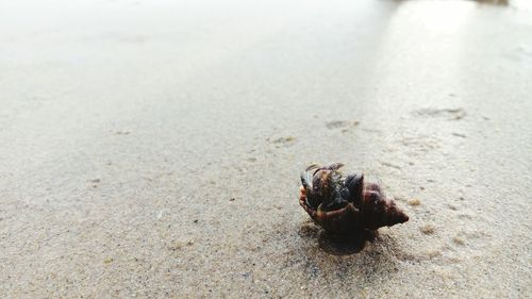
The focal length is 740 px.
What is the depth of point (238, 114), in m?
0.295
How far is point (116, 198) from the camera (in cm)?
23.7
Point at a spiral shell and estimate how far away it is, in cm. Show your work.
Location: (346, 201)
Edges: (301, 183), (404, 221)
Apparent span = sqrt((404 - 301)**2 + (221 - 183)**2) = 110 px
Real span ~ 3.0 cm
Depth = focal length * real span / apparent span = 740 * 3.0 / 110 = 20.2 cm
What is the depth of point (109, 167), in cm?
25.5
